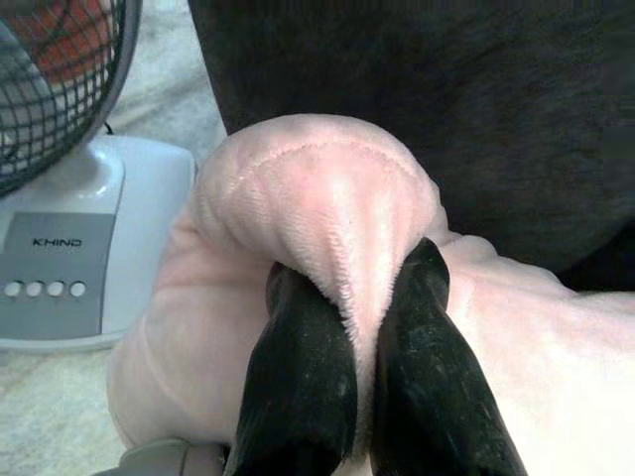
- am i right that the surface at x=618, y=372 is further from camera than the surface at x=82, y=292
- no
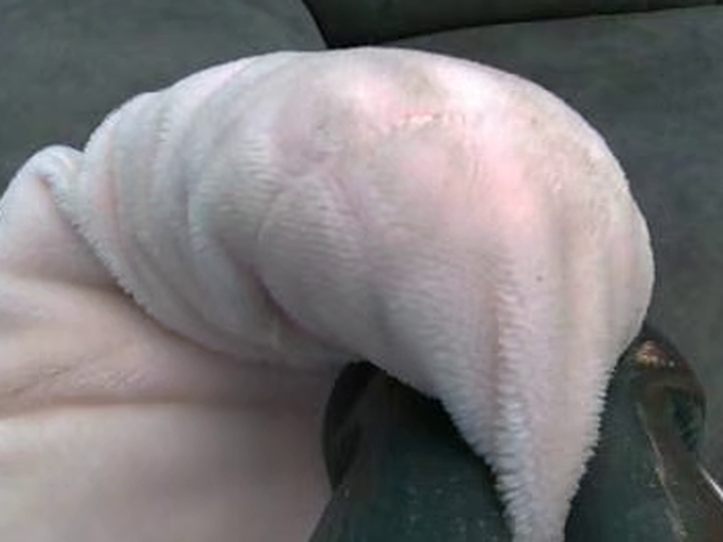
- am i right that the surface at x=596, y=417 is further from camera than the surface at x=265, y=483
- no
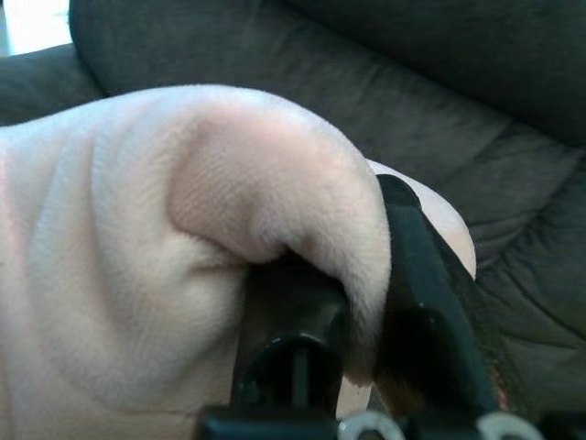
- am i right that the surface at x=159, y=380 is further from camera than the surface at x=570, y=333
- no
